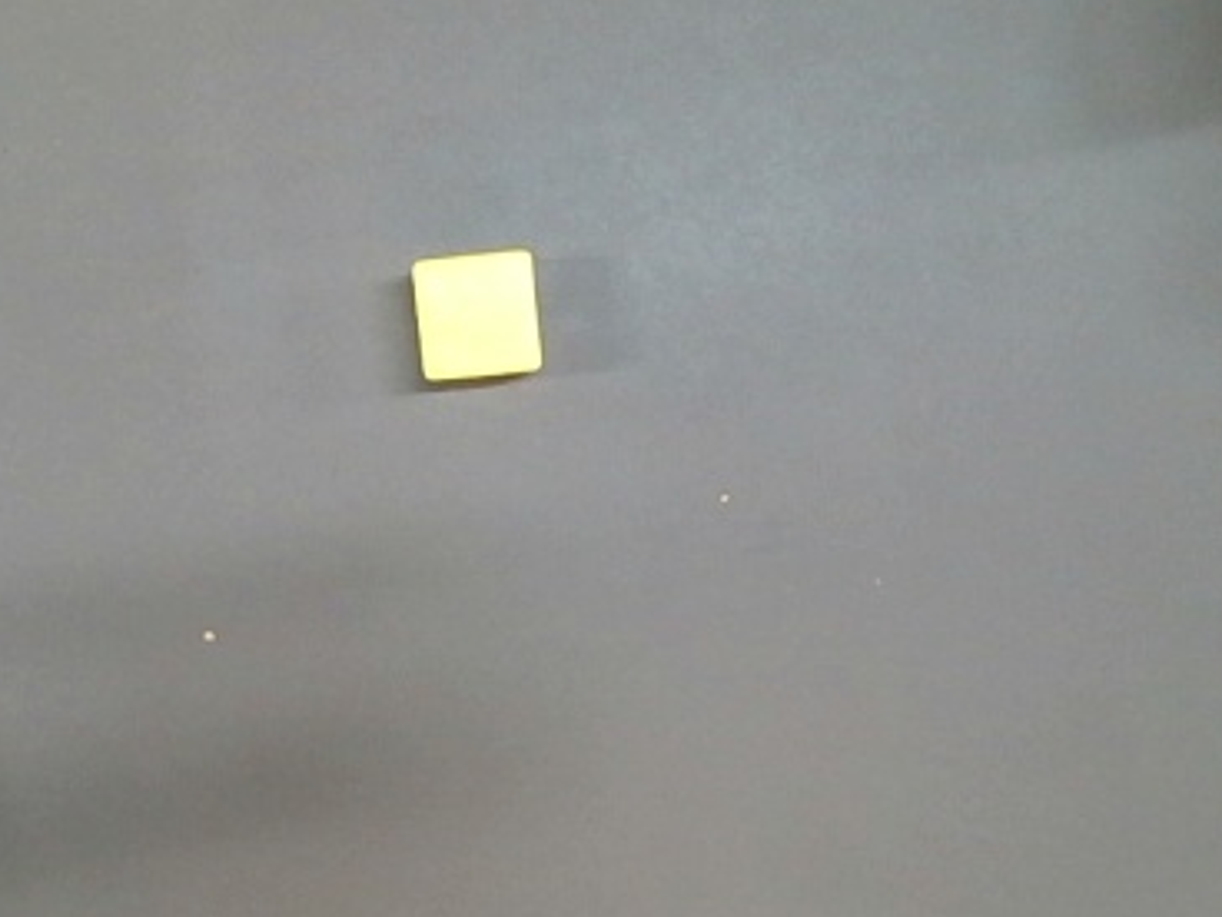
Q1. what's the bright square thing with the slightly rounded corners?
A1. a yellow block

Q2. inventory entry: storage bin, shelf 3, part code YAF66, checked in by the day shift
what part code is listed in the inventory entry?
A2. the part code listed is YAF66.

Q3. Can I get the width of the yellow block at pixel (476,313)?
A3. Approximately 5.5 cm.

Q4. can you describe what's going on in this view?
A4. it's a view of a plain grey surface with a single yellow block sitting on it, a bit left of centre and above the middle. there are a few tiny pale specks scattered around and some soft shadows, and the rest of the surface looks empty.

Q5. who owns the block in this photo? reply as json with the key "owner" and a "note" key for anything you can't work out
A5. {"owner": null, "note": "can't tell who owns it from a photo"}

